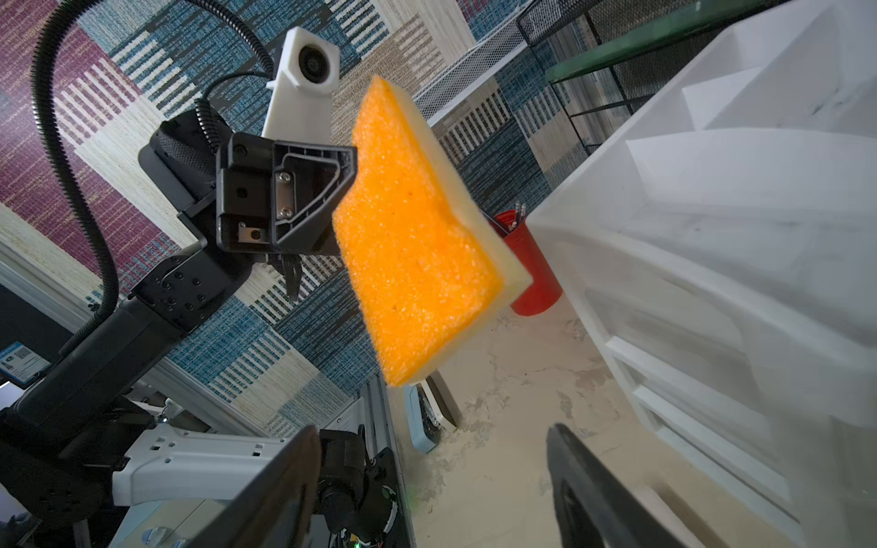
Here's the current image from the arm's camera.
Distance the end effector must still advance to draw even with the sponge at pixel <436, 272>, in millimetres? For the fingertips to be even with the sponge at pixel <436, 272>, the arm must advance 40 millimetres.
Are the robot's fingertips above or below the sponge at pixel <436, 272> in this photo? The robot's fingertips appear below the sponge at pixel <436, 272> in the photo.
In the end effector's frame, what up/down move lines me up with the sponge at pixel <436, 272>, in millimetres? The up/down move of the end effector in its own frame that lines it up with the sponge at pixel <436, 272> is 36 millimetres up.
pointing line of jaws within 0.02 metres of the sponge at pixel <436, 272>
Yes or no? no
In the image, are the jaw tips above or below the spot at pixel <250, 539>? In the image, the jaw tips are above the spot at pixel <250, 539>.
